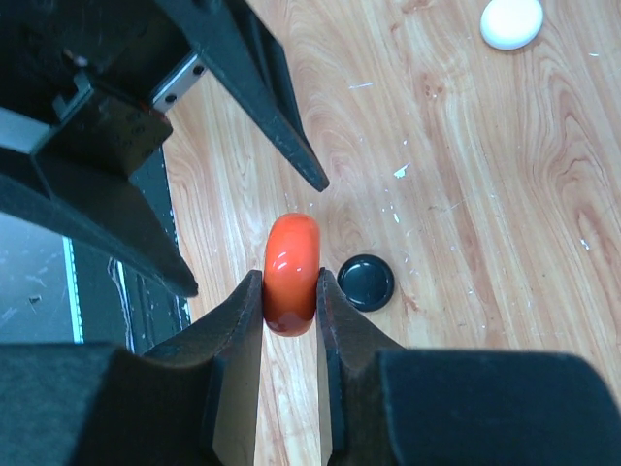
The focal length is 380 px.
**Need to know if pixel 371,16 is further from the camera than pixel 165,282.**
yes

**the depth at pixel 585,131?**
12.4in

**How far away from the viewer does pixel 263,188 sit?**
14.4in

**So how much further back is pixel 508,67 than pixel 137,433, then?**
11.4in

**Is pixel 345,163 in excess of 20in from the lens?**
no

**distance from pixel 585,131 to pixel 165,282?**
13.8in

